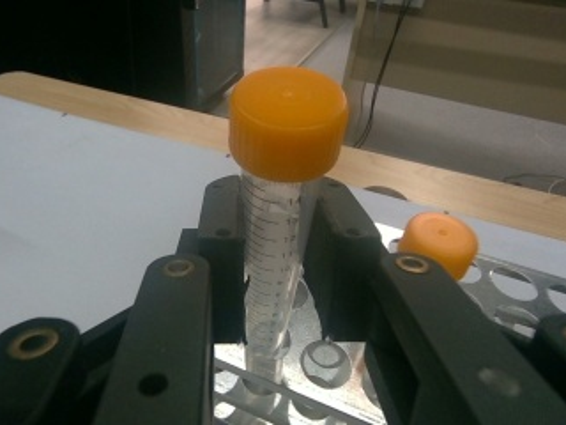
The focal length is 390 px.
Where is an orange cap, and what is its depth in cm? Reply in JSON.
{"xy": [289, 103], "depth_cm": 5.9}
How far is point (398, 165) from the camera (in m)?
0.408
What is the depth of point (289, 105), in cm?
5.9
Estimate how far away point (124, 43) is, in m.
1.308
